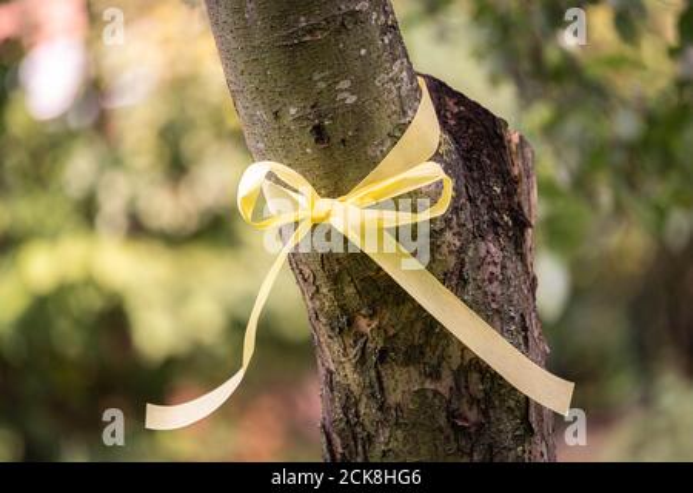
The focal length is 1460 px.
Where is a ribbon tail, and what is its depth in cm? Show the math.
Location: (472, 328)
Endpoints: (333, 224), (567, 409)
Span in pixels = √((567 - 333)² + (409 - 224)²) = 298 px
Real span ≈ 19.0 cm
Depth = focal length · real span / span in pixels = 1460 · 19.0 / 298 = 93.1 cm
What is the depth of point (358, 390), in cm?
96.0
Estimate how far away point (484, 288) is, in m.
0.95
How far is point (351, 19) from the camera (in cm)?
90.2
